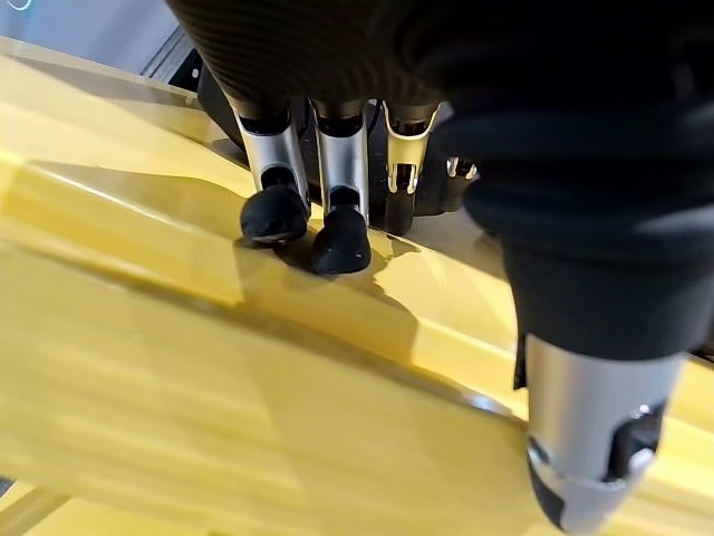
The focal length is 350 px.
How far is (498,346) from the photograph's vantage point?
109 millimetres

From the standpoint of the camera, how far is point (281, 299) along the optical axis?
9.3 centimetres

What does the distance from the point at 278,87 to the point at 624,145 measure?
73 mm

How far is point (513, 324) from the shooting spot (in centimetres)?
13.8

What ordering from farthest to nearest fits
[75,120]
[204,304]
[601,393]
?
[75,120], [204,304], [601,393]

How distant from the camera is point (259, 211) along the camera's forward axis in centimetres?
9.8

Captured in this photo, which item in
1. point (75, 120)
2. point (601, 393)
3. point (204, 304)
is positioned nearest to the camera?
point (601, 393)

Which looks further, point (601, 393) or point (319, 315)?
point (319, 315)

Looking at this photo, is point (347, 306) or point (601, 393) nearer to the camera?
point (601, 393)

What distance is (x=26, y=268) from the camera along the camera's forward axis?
78mm

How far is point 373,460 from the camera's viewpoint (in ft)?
0.321

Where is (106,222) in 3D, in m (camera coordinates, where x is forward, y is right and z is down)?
(0.086, -0.063, -0.016)

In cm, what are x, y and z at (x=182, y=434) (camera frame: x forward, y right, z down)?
(9.2, -4.8, 3.9)

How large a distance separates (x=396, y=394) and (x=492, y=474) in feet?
0.128

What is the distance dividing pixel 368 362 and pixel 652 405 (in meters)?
0.058

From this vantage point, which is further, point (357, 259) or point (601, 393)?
point (357, 259)

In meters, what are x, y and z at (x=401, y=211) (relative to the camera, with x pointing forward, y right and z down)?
(0.181, 0.019, -0.040)

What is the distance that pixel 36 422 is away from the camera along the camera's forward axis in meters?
0.089

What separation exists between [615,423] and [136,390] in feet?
0.348

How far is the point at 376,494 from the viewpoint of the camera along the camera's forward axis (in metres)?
0.101

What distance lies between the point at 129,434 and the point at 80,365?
22 mm

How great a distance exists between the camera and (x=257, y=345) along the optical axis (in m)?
0.086
